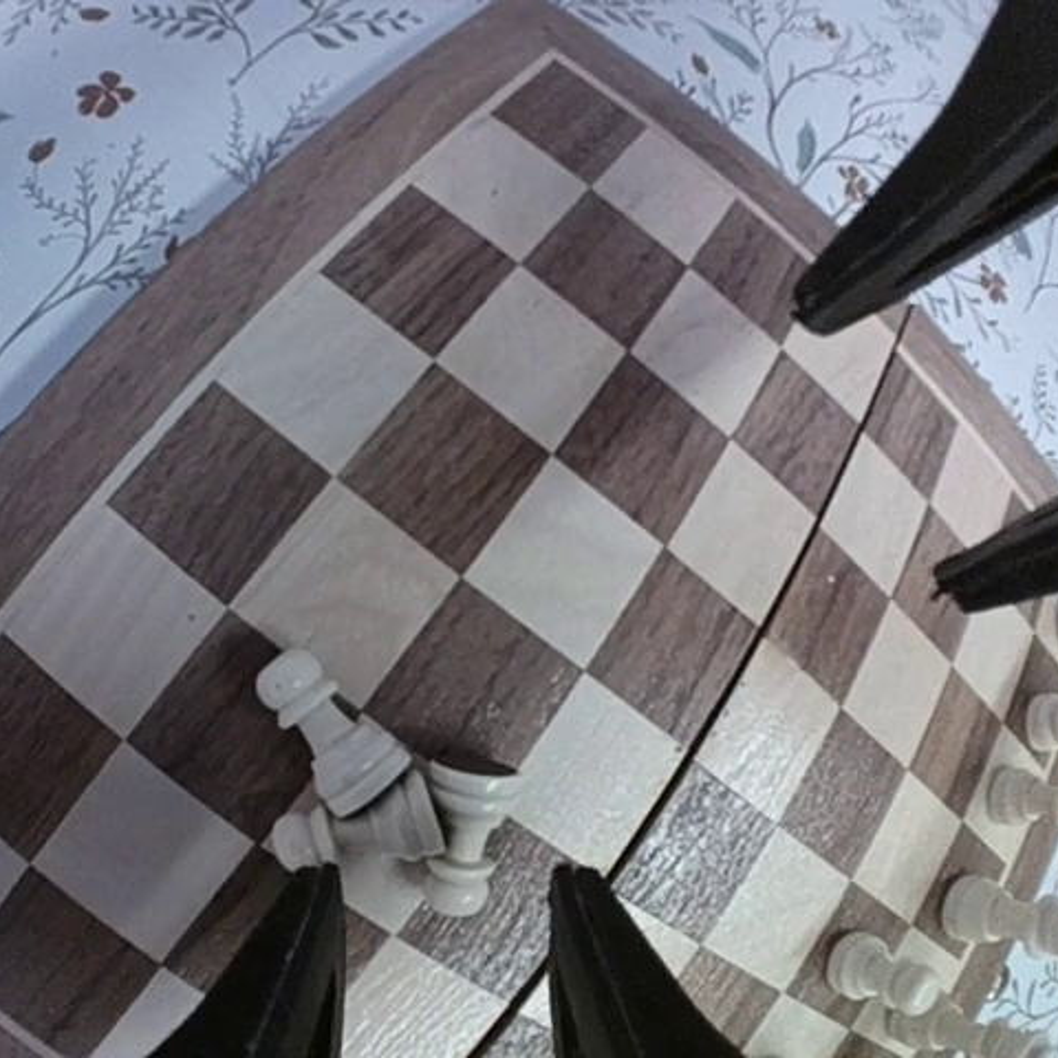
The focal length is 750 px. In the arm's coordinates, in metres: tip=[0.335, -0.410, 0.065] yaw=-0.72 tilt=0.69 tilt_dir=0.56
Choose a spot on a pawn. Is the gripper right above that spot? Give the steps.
Pawn: pixel (360, 759)
Going straight down, the gripper lands at: (416, 859)
Offset right in the image ≈ -0.009 m
Offset up in the image ≈ 0.018 m
Image right, in the arm's axes = (cos(yaw), sin(yaw)) = (cos(-0.72), sin(-0.72)) = (0.752, -0.659)
Image up, in the arm's axes = (-sin(yaw), cos(yaw)) = (0.659, 0.752)
Move = offset right * image right + offset up * image up = -0.009 * (0.752, -0.659) + 0.018 * (0.659, 0.752) = (0.005, 0.019) m
New position = tip + move = (0.335, -0.410) + (0.005, 0.019) = (0.340, -0.391) m
Length of the move = sqrt(0.005^2 + 0.019^2) = 0.01965 m
Lined up (within 0.02 m)? 0.01965 < 0.02, so yes
